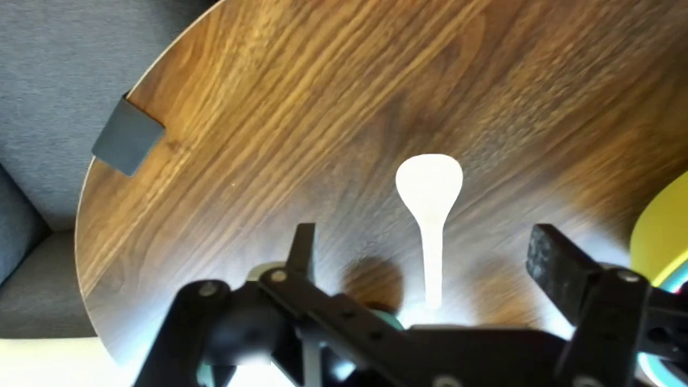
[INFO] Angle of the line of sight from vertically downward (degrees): 37
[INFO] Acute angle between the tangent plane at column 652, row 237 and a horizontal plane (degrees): 72
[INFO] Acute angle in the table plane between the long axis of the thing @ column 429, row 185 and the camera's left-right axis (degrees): 86
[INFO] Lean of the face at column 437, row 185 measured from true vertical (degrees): 86
